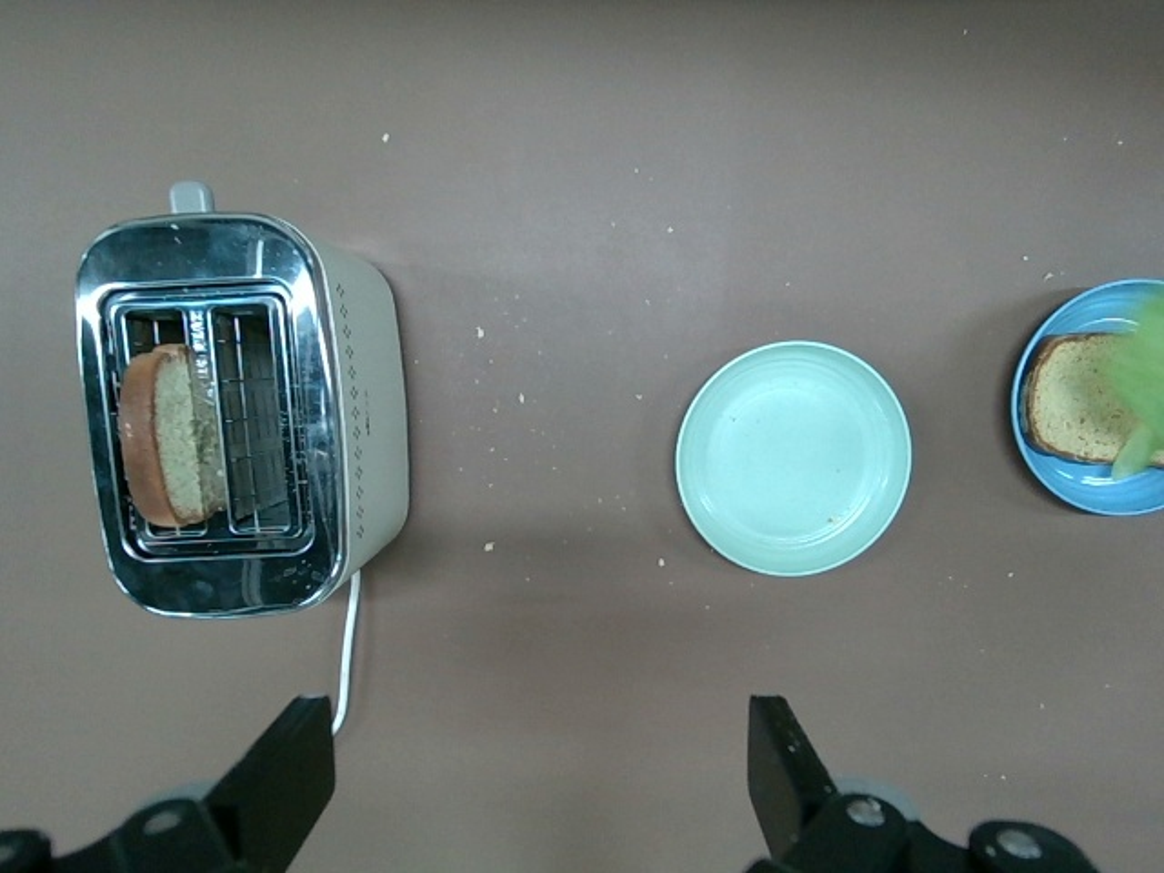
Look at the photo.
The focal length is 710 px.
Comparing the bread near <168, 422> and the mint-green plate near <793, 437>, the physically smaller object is the bread.
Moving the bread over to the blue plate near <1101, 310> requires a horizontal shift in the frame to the right.
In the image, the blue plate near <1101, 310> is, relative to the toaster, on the right.
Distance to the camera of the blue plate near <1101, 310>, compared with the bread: farther.
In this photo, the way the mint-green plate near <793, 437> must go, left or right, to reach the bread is left.
